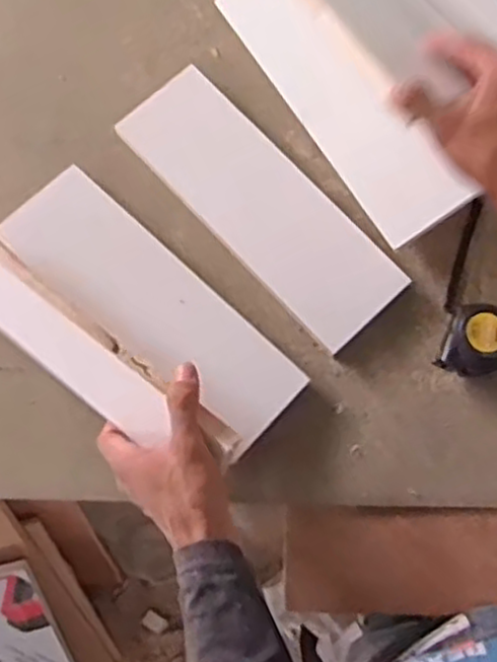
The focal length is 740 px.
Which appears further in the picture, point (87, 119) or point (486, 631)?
point (87, 119)

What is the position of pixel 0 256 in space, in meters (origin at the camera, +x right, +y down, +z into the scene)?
(-0.208, -0.063, 0.623)

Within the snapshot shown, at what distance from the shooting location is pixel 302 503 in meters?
0.65

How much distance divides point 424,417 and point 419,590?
5.75 inches

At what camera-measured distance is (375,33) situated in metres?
0.57

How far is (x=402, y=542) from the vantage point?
2.100 ft

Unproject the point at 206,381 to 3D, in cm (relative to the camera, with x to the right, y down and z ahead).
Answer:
(-3.7, 4.4, 65.3)

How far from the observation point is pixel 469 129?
50.0 centimetres

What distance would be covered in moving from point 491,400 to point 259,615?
0.29 m

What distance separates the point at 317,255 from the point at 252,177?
9.7 centimetres

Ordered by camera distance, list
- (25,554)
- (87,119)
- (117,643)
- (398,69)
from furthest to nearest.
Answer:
(117,643)
(25,554)
(87,119)
(398,69)

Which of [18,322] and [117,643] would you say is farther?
[117,643]

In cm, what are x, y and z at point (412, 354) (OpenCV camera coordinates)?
(15.0, 2.1, 67.0)

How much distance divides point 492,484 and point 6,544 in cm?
70.6

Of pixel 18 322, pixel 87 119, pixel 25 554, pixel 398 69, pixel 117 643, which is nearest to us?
pixel 398 69

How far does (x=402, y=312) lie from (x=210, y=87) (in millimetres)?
285

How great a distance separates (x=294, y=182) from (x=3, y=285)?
27.5cm

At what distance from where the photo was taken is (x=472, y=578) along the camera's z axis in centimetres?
62.9

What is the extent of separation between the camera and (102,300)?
0.67 m

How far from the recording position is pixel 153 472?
0.54 metres

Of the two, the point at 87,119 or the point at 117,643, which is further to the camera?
the point at 117,643

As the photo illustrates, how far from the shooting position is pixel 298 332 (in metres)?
0.68

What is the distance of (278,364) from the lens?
65.5 centimetres
